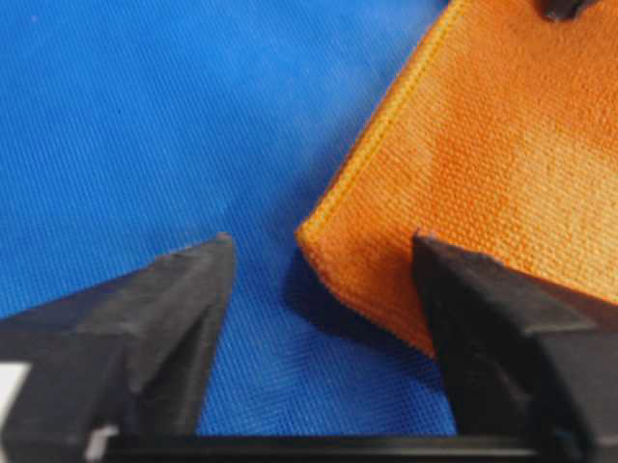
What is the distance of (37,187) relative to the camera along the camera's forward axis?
172 millimetres

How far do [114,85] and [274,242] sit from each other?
0.226 ft

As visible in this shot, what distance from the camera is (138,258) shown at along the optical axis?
16.6 centimetres

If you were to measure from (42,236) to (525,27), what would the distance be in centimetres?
15.3

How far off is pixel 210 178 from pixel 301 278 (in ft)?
0.13

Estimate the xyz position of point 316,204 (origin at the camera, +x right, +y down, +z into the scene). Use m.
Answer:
(0.005, -0.007, 0.170)

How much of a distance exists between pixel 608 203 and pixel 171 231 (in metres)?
0.12

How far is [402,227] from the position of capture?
17.4cm

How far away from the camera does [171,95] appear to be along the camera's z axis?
0.601 feet

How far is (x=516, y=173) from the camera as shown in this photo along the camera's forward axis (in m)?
0.17

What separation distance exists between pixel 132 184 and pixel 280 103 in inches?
1.91

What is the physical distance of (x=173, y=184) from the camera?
17.4 centimetres

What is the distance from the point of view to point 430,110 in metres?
0.18

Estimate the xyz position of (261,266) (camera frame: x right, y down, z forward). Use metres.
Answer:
(-0.010, 0.011, 0.165)

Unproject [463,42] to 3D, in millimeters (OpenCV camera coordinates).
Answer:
(49, -55, 183)

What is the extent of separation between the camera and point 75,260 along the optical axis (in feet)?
0.54

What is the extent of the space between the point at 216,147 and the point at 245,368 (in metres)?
0.06

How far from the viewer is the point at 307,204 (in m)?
0.17
